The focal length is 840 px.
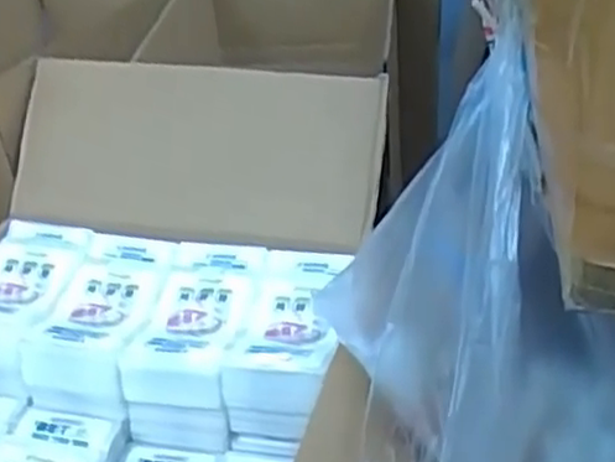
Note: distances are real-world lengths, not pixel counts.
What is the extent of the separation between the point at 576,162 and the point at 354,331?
1.329ft

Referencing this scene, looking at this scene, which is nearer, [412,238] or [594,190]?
[594,190]

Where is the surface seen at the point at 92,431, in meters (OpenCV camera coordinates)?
(-0.260, 0.244, 1.033)

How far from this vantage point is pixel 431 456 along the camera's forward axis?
780 millimetres

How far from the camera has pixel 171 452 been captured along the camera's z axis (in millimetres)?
1030

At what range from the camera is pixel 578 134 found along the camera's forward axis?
1.650 ft

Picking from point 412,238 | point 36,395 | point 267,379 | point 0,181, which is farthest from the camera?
point 0,181

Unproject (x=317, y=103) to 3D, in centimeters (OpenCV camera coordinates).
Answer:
(1.4, -17.0, 114.5)

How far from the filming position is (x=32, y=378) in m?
1.041

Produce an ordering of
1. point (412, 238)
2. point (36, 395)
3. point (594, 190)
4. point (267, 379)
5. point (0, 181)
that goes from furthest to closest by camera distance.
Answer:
point (0, 181) → point (36, 395) → point (267, 379) → point (412, 238) → point (594, 190)

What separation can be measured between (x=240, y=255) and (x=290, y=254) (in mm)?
70

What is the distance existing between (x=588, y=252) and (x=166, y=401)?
25.07 inches

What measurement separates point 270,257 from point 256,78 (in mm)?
248

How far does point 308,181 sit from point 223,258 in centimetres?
16.2

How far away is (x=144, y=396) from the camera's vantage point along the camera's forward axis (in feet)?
3.350

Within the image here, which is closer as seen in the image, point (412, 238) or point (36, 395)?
point (412, 238)

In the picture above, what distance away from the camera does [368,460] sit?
748 millimetres

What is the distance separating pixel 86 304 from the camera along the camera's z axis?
1118 millimetres

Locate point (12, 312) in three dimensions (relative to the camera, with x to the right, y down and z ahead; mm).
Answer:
(-369, 104, 1092)

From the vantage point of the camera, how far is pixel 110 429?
1036mm

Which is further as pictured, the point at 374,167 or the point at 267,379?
the point at 374,167

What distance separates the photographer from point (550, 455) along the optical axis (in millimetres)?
763

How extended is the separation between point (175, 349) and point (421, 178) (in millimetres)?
409
